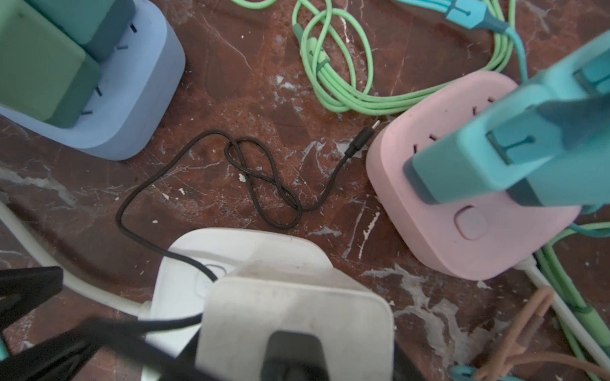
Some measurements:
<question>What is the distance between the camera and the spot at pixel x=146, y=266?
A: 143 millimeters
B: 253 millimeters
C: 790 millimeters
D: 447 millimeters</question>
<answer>A</answer>
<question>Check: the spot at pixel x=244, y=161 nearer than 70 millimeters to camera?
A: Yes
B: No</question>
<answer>B</answer>
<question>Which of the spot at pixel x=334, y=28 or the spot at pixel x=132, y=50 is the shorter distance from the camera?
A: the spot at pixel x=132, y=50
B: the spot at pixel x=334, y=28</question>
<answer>A</answer>
